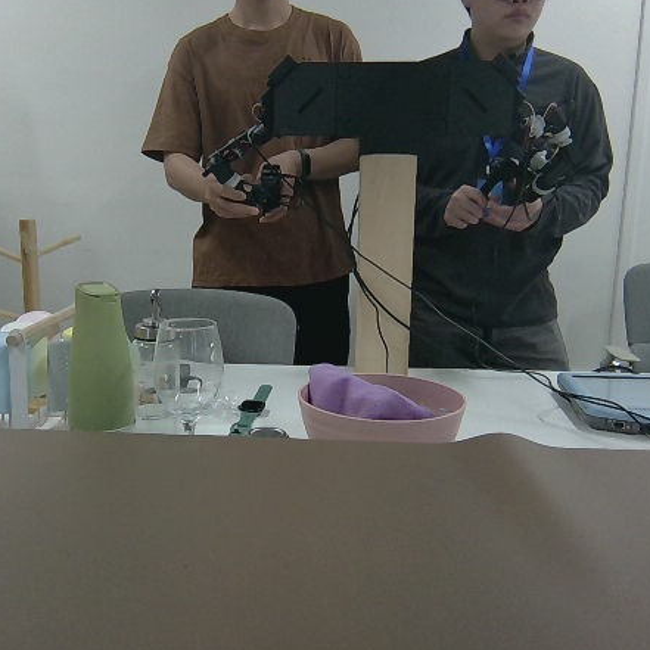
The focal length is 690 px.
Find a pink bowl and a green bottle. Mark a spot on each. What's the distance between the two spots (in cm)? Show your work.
Pink bowl: at (325, 425), depth ≈ 75.0 cm
Green bottle: at (99, 369), depth ≈ 70.6 cm
Difference across the image ≈ 24.4 cm
Depth difference = 75.0 - 70.6 = 4.4 cm
Total distance = sqrt(difference across the image^2 + depth difference^2) = sqrt(24.4^2 + 4.4^2) = 24.8 cm
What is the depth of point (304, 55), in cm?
160.7
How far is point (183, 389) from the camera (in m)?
0.72
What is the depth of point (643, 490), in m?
0.54
